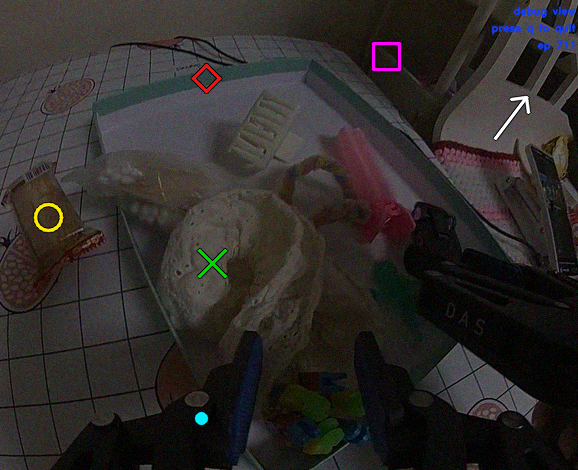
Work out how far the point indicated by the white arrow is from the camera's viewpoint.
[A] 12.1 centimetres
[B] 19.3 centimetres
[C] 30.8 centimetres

C

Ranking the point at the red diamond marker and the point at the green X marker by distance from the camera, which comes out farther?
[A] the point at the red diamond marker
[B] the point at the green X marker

A

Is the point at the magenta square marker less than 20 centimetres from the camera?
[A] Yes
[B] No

B

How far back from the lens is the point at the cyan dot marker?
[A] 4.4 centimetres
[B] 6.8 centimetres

B

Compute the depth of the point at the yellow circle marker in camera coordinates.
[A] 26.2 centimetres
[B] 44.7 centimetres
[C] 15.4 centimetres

C

